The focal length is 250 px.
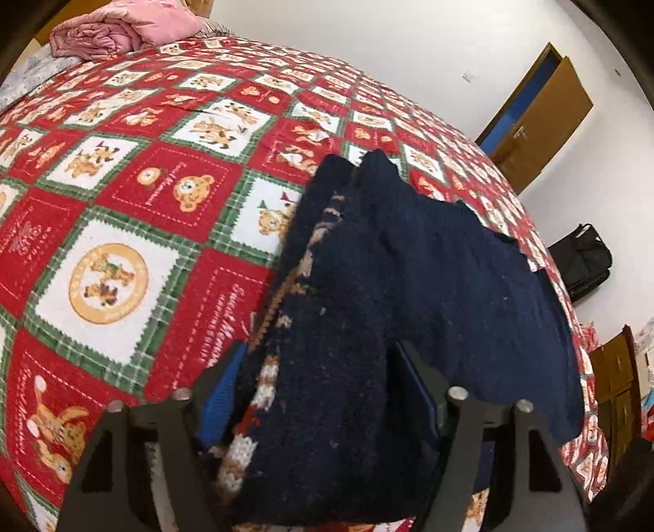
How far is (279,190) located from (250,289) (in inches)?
3.87

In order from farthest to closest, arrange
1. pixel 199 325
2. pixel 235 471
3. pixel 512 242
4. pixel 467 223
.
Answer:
1. pixel 512 242
2. pixel 467 223
3. pixel 199 325
4. pixel 235 471

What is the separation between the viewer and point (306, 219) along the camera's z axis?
161 mm

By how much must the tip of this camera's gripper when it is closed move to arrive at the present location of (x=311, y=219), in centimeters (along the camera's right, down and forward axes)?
(-0.5, -7.4, 3.2)

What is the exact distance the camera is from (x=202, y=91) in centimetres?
25.6

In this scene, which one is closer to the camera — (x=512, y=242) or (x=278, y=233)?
(x=278, y=233)

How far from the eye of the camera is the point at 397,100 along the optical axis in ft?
2.367

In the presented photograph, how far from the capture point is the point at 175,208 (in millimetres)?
145

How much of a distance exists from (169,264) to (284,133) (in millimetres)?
216

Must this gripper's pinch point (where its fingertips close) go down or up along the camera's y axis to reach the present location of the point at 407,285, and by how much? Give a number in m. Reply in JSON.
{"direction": "up", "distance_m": 0.032}

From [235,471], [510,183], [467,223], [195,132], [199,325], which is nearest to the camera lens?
[235,471]

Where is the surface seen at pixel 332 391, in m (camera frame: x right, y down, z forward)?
(0.005, 0.042, 0.088)

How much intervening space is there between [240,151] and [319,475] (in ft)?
0.806

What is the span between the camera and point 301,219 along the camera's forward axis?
0.161 meters

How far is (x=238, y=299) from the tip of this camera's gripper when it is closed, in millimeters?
50

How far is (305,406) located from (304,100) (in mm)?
446

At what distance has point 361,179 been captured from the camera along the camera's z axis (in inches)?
7.17

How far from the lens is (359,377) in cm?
9.4

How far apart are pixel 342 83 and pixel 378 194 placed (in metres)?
0.623

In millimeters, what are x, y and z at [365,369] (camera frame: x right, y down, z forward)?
(19, 37, 96)

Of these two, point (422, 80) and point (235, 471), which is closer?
point (235, 471)

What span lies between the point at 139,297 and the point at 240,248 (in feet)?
0.227

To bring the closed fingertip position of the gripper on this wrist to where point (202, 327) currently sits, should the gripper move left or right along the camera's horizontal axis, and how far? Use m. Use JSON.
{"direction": "left", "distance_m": 0.059}

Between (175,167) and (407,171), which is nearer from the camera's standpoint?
(175,167)

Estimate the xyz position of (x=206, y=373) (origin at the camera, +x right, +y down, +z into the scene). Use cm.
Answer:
(-4.0, 3.4, 7.8)

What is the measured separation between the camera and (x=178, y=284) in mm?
121

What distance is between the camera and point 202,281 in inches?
5.08
